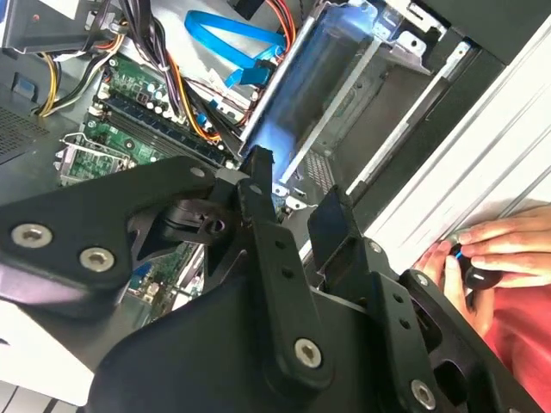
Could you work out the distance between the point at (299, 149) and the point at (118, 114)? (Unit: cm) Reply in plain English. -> A straight line from the point at (299, 149) to the point at (118, 114) would be 22.2 cm long.
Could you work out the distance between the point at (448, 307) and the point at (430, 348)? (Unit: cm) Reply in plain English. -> A straight line from the point at (448, 307) to the point at (430, 348) would be 1.4 cm long.
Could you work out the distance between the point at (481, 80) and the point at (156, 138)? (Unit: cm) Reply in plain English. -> A straight line from the point at (481, 80) to the point at (156, 138) would be 29.8 cm long.
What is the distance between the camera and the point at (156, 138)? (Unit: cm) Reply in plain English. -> In this image, the depth of the point at (156, 138) is roughly 36.3 cm.
